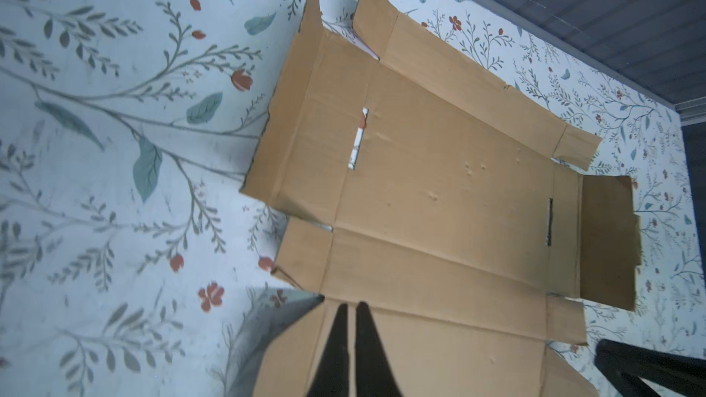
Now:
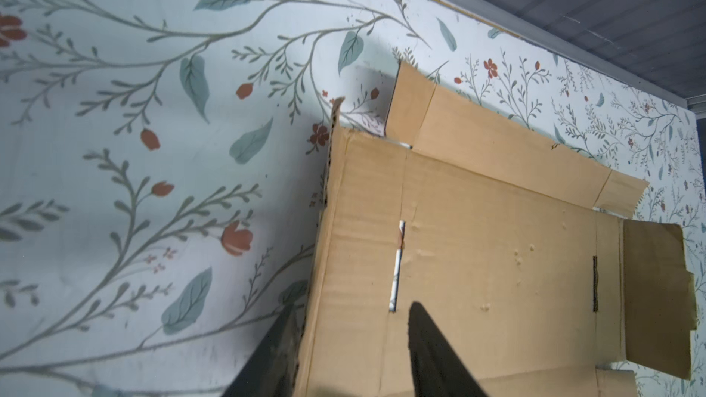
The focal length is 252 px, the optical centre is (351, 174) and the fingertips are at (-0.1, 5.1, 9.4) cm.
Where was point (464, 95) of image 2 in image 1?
[427, 31]
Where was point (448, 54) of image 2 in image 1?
[417, 4]
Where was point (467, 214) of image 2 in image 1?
[423, 121]
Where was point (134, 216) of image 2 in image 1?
[179, 45]
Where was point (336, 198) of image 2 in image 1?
[315, 72]
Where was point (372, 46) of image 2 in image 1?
out of view
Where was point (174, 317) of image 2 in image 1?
[194, 114]
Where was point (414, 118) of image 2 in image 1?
[381, 32]
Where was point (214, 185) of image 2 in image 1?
[231, 42]
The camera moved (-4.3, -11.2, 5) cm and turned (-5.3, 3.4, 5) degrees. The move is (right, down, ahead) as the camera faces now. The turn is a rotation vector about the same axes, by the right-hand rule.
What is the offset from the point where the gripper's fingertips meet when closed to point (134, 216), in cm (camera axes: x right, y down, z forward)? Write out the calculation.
Match in image 1: (179, 45)
Lens distortion: small, but non-square pixels can throw off triangulation
Depth by eye ≈ 11.9 cm
Right of the camera ≈ -10.3 cm
Down from the camera ≈ 1.8 cm
Offset = (right, down, depth) - fingertips = (-10.3, 1.8, 11.9) - (-0.1, 5.1, 9.4) = (-10.2, -3.3, 2.5) cm
Between the fingers? no
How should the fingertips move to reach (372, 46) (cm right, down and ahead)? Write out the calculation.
Match in image 1: out of view, so can't triangulate
Depth by eye ≈ 18.4 cm
Right of the camera ≈ 1.5 cm
Down from the camera ≈ -8.7 cm
Offset = (right, down, depth) - fingertips = (1.5, -8.7, 18.4) - (-0.1, 5.1, 9.4) = (1.6, -13.8, 9.0) cm
Between the fingers? no
